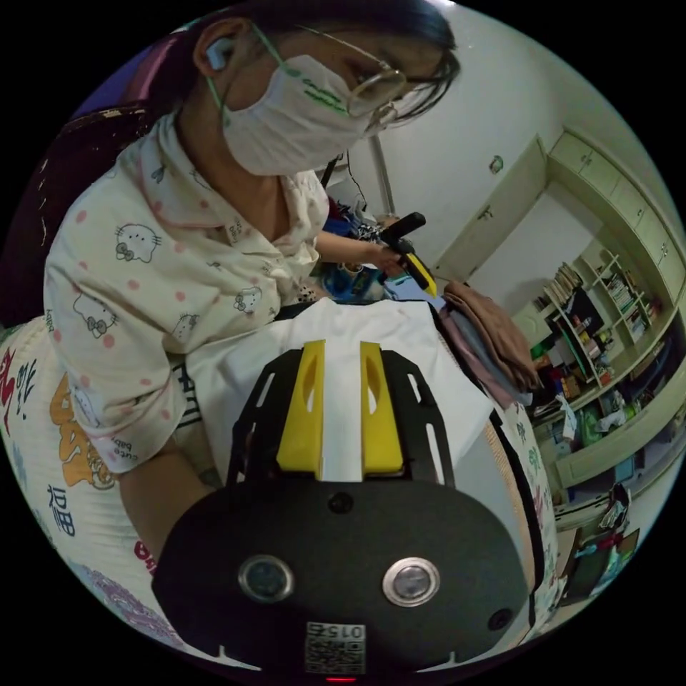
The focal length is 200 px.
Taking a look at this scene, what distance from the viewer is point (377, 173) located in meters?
1.505

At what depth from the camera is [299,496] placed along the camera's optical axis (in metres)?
0.046

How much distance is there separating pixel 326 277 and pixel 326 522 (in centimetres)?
191.5

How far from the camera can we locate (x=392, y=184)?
1.647 metres

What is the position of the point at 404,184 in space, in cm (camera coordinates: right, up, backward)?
(67.4, 171.9, -165.8)

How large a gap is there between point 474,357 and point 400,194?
1.983m

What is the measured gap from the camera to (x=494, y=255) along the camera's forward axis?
2989 mm

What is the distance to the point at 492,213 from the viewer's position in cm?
215.6

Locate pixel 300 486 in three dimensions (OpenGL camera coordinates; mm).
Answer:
(-11, -38, -49)

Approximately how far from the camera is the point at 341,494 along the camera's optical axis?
4.7cm

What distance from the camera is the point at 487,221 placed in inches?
89.88

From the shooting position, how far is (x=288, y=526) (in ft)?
0.127

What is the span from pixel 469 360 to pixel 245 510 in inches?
35.71

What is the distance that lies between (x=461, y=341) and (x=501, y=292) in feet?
11.372

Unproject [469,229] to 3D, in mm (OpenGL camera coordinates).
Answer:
(1950, 1796, -2389)

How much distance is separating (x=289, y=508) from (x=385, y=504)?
0.025 m

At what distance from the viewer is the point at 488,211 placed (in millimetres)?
2126

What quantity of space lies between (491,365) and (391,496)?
2.913 feet
